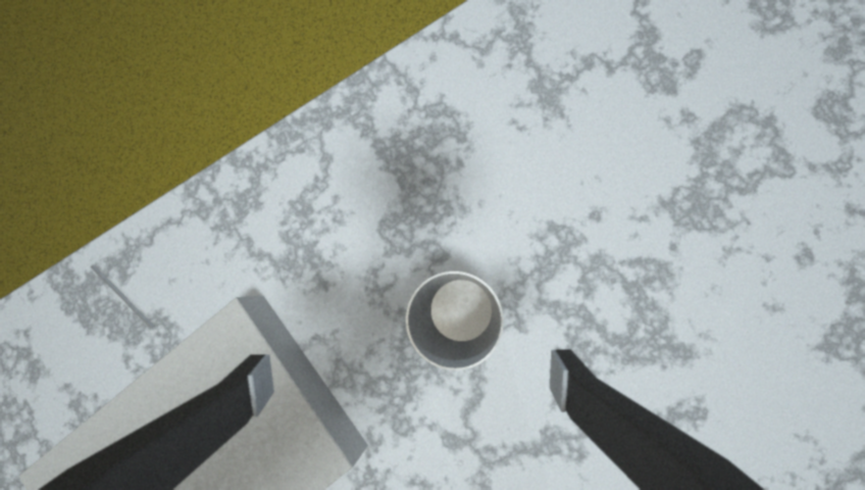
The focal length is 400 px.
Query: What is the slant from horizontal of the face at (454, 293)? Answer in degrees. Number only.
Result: 0
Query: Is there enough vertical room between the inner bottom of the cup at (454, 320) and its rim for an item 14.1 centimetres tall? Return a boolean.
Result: false
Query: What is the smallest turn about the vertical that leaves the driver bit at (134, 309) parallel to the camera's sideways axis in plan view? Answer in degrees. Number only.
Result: 40
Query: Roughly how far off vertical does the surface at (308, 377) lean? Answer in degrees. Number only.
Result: 0
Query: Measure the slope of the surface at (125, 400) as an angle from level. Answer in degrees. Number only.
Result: 0
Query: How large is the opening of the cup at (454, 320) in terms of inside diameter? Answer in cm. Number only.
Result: 5.3
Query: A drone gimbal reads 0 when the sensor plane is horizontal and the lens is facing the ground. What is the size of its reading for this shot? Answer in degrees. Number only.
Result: 9
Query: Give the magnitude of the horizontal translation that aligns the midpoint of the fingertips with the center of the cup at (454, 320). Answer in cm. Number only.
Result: 1.5
